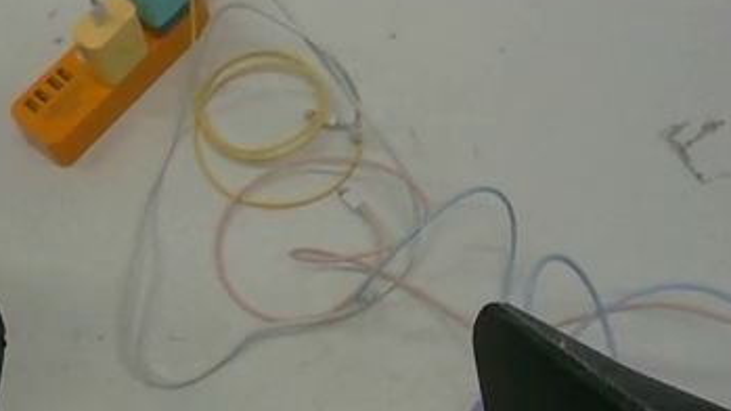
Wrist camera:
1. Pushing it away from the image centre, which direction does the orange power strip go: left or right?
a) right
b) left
b
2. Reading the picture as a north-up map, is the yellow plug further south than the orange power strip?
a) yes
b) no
b
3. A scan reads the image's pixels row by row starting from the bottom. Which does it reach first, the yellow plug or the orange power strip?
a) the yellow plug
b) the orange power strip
b
